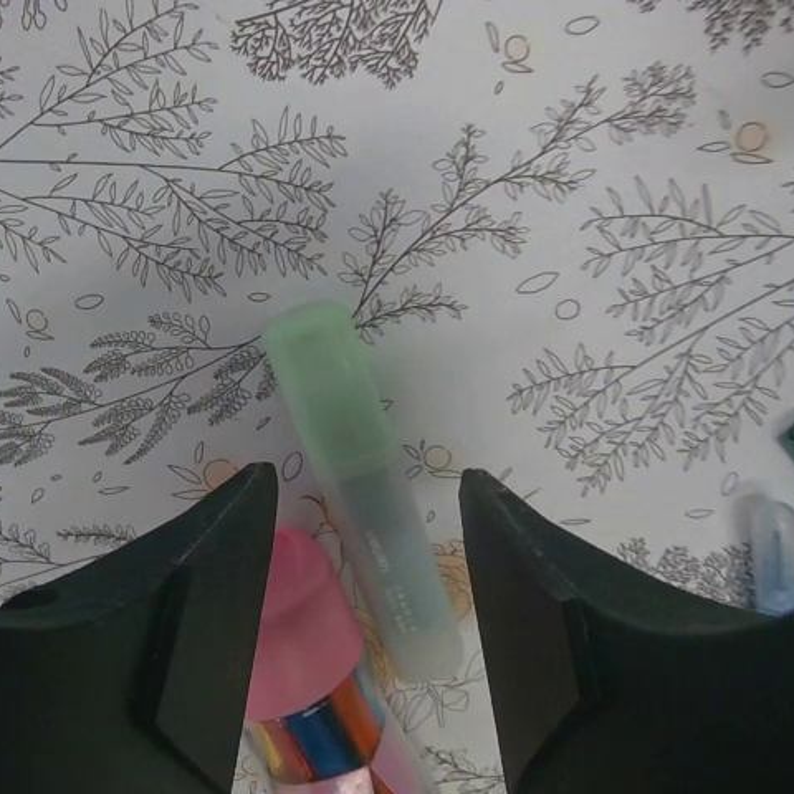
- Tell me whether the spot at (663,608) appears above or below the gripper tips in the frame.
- below
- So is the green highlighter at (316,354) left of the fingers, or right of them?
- left
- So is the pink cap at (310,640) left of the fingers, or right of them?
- left
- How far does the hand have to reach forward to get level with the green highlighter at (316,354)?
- 0.032 m
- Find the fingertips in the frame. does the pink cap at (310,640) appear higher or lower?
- lower
